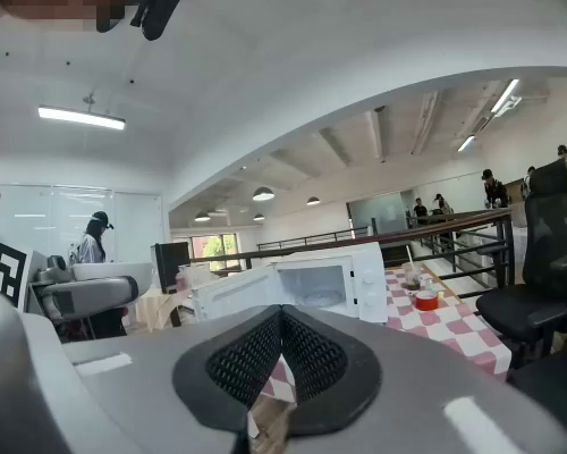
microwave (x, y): [322, 286]
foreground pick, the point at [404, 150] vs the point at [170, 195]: The point at [170, 195]
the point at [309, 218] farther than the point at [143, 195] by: 3.96 meters
